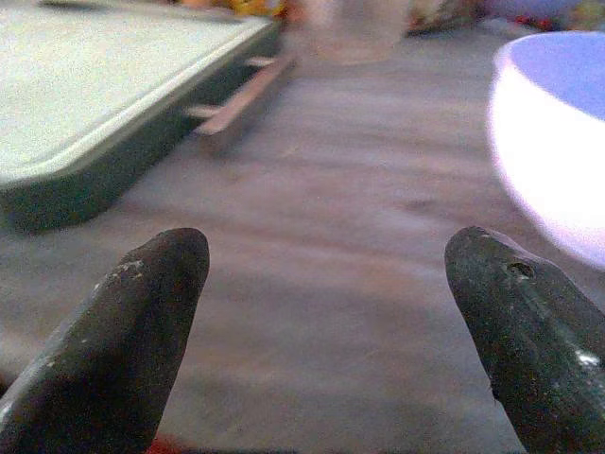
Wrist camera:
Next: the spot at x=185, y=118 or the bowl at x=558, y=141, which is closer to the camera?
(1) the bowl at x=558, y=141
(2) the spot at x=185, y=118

1

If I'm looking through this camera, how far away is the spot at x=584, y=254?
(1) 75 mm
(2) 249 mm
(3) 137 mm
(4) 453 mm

3

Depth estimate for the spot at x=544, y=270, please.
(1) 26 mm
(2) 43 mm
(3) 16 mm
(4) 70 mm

4

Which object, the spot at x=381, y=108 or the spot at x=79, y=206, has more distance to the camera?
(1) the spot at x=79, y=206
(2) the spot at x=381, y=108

2

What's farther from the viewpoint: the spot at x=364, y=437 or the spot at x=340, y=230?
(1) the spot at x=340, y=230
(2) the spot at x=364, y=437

1

